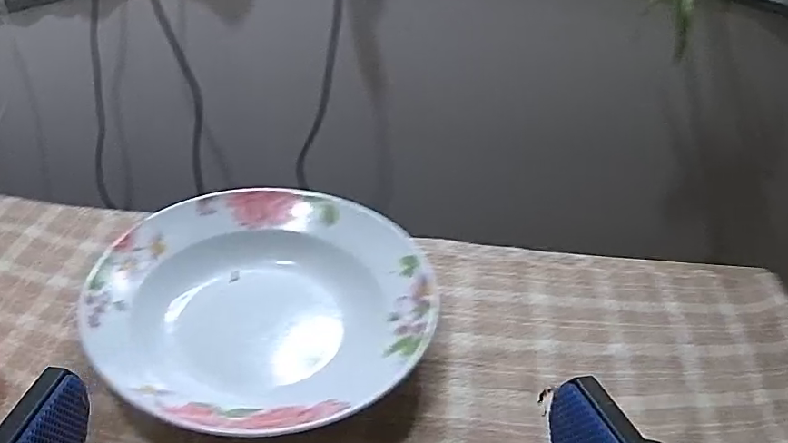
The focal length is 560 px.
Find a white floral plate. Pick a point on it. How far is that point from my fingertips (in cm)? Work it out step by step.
Where the fingertips would meet: at (320, 372), depth ≈ 12.9 cm
White floral plate: at (238, 310), depth ≈ 29.7 cm
Forward = object depth − fingertip depth = 29.7 − 12.9 = 16.8 cm
Right of the fingertips ≈ -4.3 cm
Down from the fingertips ≈ 1.3 cm
Distance = √(forward² + right² + down²) = √(16.8² + (-4.3)² + 1.3²) = 17.4 cm
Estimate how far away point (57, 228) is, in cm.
36.6
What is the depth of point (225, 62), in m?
0.500
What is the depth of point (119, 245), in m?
0.298
